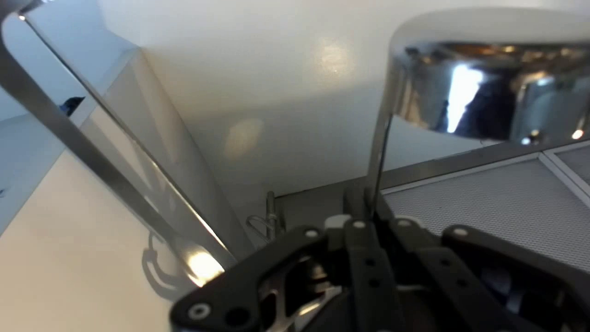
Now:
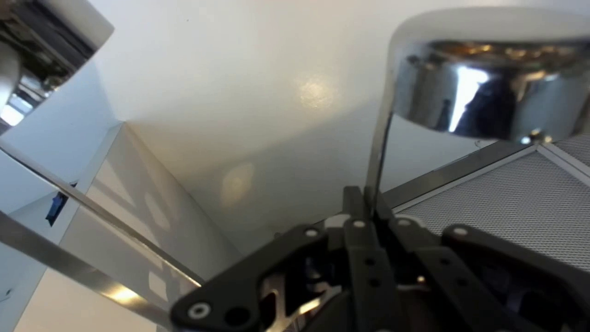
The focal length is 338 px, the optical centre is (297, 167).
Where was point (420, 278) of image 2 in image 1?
on the gripper
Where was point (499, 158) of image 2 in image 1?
[500, 159]
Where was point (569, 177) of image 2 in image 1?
[563, 188]
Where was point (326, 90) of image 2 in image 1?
[349, 55]
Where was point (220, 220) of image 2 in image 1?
[216, 168]
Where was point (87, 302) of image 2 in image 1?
[84, 211]
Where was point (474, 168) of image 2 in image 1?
[475, 164]
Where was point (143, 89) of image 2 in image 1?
[165, 16]
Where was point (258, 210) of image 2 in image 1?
[256, 166]
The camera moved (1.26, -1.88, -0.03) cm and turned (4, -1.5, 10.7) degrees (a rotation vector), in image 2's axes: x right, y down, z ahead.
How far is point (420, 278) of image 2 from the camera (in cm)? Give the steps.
Match in image 1: it moves with the camera, so can't triangulate
Estimated depth ≈ 9.8 cm
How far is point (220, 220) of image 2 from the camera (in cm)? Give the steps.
Match in image 1: (216, 168)
Lens distortion: small
Corrected for the turn = (216, 168) rotated by (-4, 1.5, -10.7) degrees = (229, 206)
Disparity in y = 206 - 220 = -14 px
Pixels from centre = 206 - 167 = 39 px
Depth = (focal length * move down - pixels from centre * move ahead) / disparity = (338 * (-1.88) - 39 * (-0.03)) / (-14) = (-635.44 - (-1.17)) / (-14) = -634.27 / (-14) = 45.3 cm
